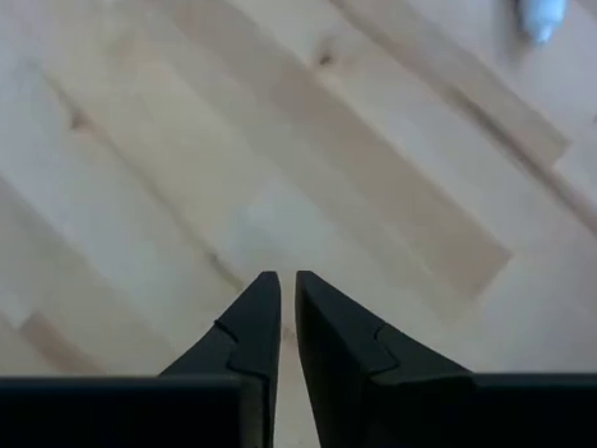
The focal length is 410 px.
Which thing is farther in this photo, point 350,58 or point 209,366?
point 350,58

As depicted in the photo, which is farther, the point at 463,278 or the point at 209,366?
the point at 463,278

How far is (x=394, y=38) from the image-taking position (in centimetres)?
20.0

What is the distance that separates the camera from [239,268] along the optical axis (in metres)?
0.183

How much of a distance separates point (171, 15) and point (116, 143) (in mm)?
67

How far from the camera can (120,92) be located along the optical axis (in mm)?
185

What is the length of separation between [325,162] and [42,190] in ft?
0.426

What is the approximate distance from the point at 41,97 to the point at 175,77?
0.063m

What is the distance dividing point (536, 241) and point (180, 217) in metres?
0.161

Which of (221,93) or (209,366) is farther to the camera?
(221,93)

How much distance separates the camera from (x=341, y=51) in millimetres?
197

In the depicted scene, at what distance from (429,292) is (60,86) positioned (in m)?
0.194

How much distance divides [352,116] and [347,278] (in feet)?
0.243

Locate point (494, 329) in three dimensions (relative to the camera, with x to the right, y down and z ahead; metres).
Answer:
(0.086, 0.047, 0.192)

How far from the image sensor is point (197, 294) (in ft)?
0.592

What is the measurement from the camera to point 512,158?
0.200 m

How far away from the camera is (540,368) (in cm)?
19.2

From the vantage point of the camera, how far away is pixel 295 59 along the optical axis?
195mm

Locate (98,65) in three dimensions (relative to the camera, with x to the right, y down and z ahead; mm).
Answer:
(-94, -74, 185)

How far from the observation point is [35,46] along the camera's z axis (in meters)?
0.183

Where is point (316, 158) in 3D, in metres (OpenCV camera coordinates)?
(0.008, -0.030, 0.191)
